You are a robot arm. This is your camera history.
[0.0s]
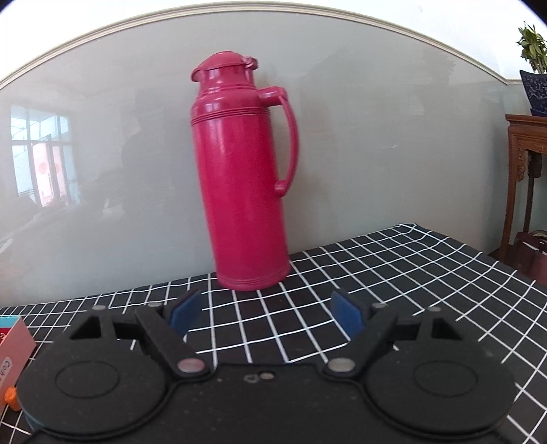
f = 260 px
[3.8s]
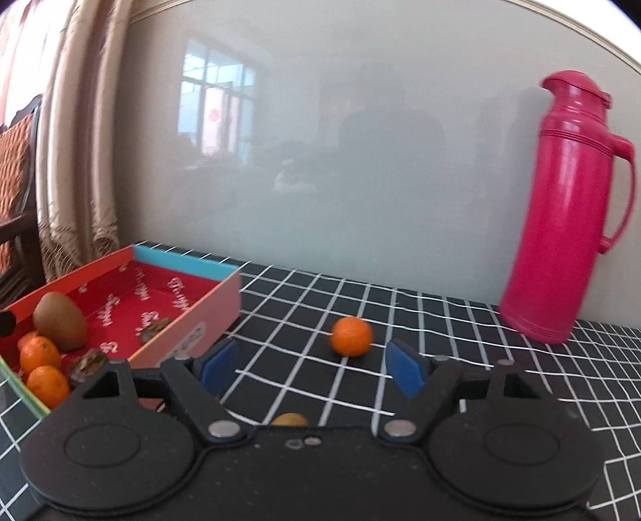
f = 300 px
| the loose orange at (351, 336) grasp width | 0.04 meters |
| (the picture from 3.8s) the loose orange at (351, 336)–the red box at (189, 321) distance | 0.14 meters |
